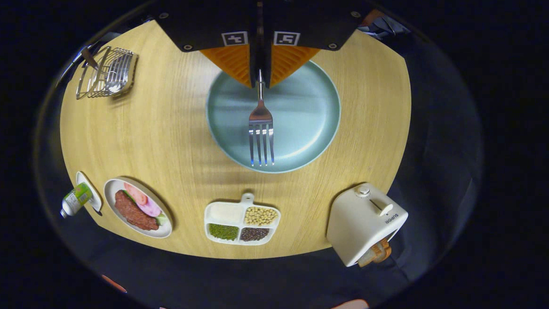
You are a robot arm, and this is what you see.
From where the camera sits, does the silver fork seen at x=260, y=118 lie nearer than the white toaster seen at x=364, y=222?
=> Yes.
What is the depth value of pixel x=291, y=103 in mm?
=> 240 millimeters.
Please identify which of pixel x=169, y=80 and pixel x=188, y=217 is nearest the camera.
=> Pixel x=169, y=80.
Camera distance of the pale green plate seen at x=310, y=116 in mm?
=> 252 millimeters.
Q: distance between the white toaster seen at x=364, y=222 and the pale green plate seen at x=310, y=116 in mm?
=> 256 millimeters.
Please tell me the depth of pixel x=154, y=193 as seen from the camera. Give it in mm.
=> 247 millimeters.
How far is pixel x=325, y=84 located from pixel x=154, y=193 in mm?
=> 411 millimeters.
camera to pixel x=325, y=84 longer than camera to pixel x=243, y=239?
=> No.
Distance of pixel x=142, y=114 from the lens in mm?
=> 192 millimeters.
